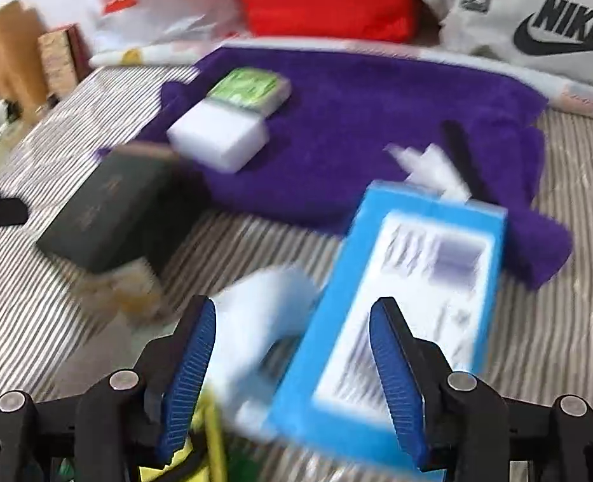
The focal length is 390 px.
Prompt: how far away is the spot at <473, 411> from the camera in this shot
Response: Approximately 6.9 cm

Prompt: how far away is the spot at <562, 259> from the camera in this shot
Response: Approximately 21.3 cm

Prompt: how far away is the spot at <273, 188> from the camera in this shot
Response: Approximately 28.1 cm

